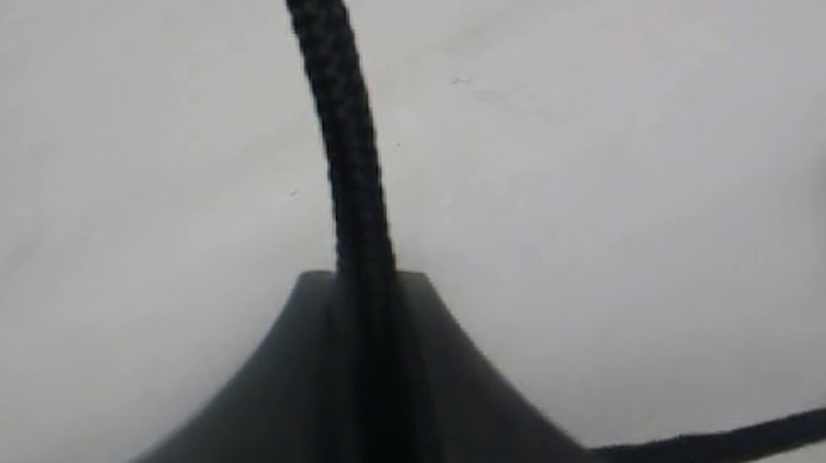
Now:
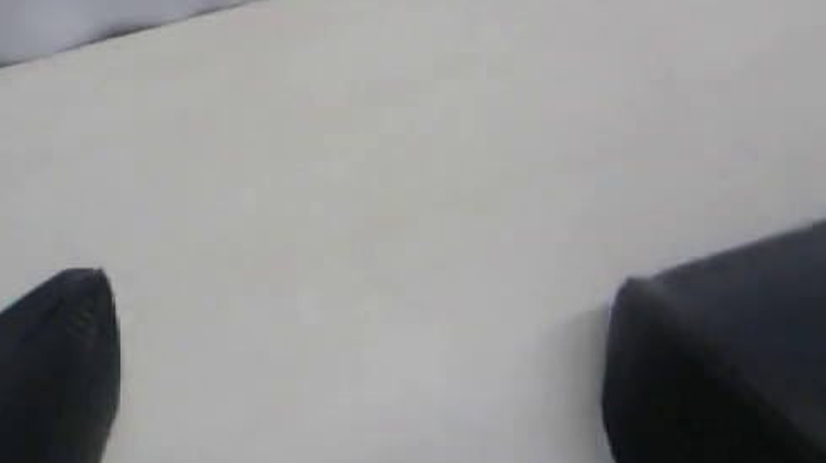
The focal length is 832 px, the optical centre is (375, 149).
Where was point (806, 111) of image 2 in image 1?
out of view
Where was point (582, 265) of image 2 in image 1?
[716, 34]
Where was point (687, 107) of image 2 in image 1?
out of view
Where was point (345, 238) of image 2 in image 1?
[436, 48]
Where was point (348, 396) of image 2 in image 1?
[467, 221]
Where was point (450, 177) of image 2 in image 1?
out of view
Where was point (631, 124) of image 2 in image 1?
out of view
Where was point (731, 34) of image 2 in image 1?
out of view
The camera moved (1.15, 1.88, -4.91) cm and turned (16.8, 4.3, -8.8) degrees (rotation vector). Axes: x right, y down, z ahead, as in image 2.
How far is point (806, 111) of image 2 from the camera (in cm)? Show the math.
Match in image 1: out of view, so can't triangulate
Depth ≈ 44.9 cm
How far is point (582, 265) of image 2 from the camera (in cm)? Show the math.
Match in image 1: (716, 34)
Lens distortion: small
With the camera's turn undone = (716, 34) rotated by (-16.8, -4.3, 8.8) degrees = (643, 327)
Parallax in y = 327 − 265 = 62 px
Pixels from centre = 327 − 149 = 178 px
Depth = (focal length × move down − pixels from centre × move ahead) / parallax = (832 × 1.88 − 178 × (-4.91)) / 62 = (1564.16 − (-873.98)) / 62 = 2438.14 / 62 = 39.3 cm
